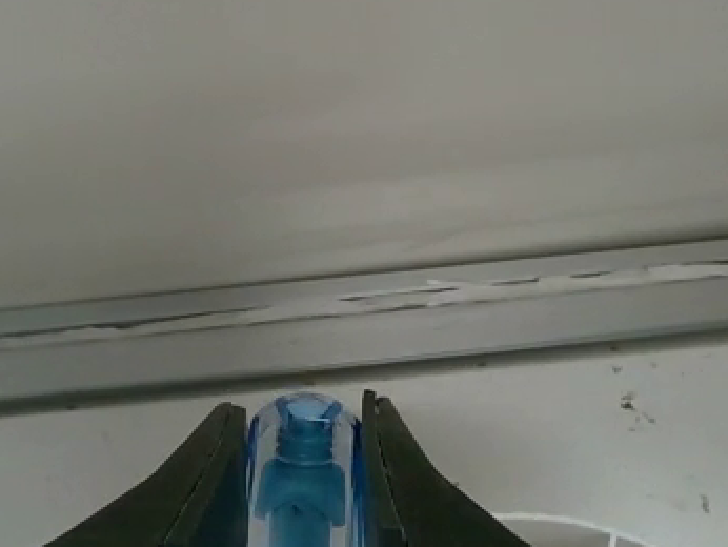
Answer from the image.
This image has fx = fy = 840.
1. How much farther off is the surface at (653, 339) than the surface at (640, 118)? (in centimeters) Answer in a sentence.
The additional distance from the camera to the surface at (653, 339), beyond the surface at (640, 118), is 7 cm.
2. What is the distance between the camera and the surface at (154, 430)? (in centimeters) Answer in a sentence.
Looking through the camera, the surface at (154, 430) is about 31 cm away.
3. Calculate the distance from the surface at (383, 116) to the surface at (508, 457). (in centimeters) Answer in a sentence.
In the real scene, the surface at (383, 116) and the surface at (508, 457) are separated by 14 cm, point to point.
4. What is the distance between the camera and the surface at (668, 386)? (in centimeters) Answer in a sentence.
The depth of the surface at (668, 386) is 33 cm.
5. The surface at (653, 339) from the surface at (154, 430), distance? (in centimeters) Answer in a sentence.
Between the surface at (653, 339) and the surface at (154, 430), the distance is 21 cm.
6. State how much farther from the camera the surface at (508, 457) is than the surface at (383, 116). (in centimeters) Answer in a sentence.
Measured from the camera, the surface at (508, 457) sits behind the surface at (383, 116) by 5 cm.
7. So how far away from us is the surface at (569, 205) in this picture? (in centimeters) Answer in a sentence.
Measured from the camera, the surface at (569, 205) is 33 cm away.
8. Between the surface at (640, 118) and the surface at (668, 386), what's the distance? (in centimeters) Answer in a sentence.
A string stretched from the surface at (640, 118) to the surface at (668, 386) would measure 11 cm.
